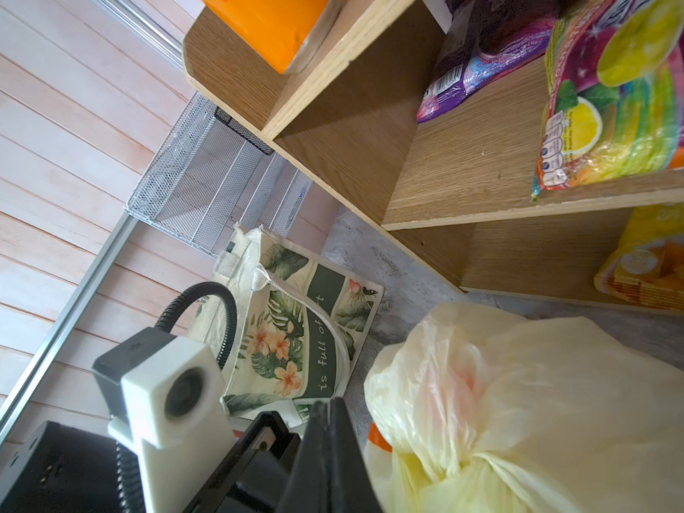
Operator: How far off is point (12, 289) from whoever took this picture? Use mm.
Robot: 506mm
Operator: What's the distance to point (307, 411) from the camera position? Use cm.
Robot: 41.0cm
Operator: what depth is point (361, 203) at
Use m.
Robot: 0.303m
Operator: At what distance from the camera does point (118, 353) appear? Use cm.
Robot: 12.0cm
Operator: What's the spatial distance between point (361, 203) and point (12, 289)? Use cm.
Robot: 68.7cm
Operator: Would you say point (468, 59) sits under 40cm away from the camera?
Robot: Yep
